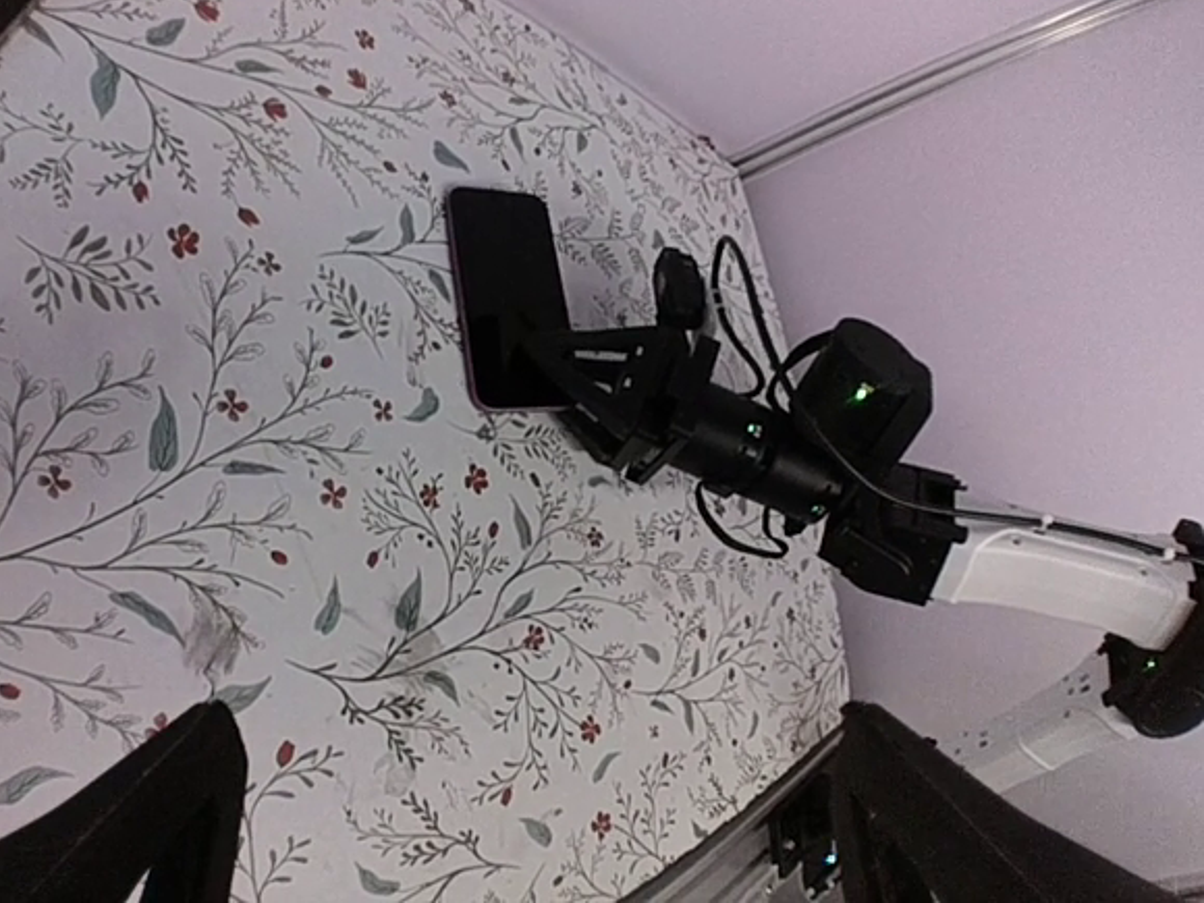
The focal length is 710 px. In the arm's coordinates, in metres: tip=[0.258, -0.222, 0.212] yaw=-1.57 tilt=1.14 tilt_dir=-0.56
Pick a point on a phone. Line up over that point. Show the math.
Phone: at (501, 237)
Where the gripper would land: (121, 690)
Error right in the image ≈ 0.172 m
Error up in the image ≈ 0.283 m
Image right, in the arm's axes = (cos(yaw), sin(yaw)) = (cos(-1.57), sin(-1.57)) = (0.001, -1.000)
Image up, in the arm's axes = (-sin(yaw), cos(yaw)) = (1.000, 0.001)
Move = error right * image right + error up * image up = 0.172 * (0.001, -1.000) + 0.283 * (1.000, 0.001) = (0.283, -0.172) m
Goal = tip + move = (0.258, -0.222) + (0.283, -0.172) = (0.541, -0.394) m
Distance to move = sqrt(0.283^2 + (-0.172)^2) = 0.331 m
Already lined up (within 0.02 m)? 0.331 >= 0.02, so no
